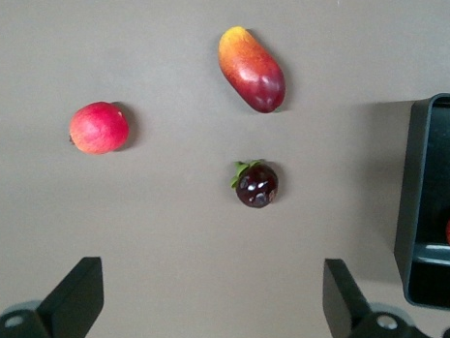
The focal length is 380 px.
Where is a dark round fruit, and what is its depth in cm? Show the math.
Location: (257, 180)
Edge pixels: (241, 201), (272, 170)
Span in the image = sqrt((272 - 241)**2 + (201 - 170)**2) = 44 px
Physical span ~ 5.8 cm
Depth = focal length * physical span / span in the image = 380 * 5.8 / 44 = 50.1 cm
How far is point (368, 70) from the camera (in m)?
0.498
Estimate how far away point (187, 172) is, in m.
0.567
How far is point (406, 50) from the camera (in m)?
0.486
